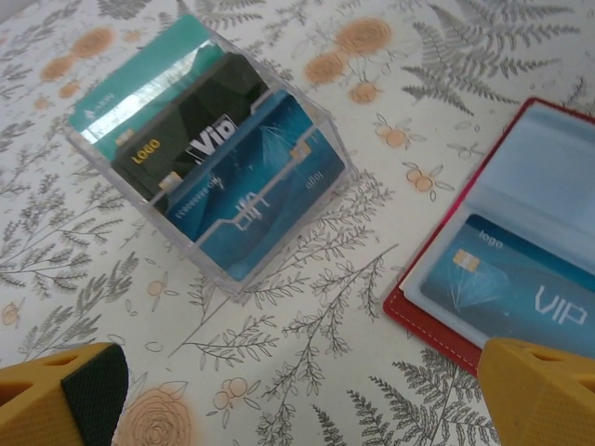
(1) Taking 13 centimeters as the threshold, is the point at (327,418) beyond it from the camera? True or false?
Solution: true
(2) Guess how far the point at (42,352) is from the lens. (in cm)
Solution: 21.5
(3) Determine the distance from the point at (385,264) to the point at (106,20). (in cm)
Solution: 35.5
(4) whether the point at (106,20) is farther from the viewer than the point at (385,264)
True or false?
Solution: true
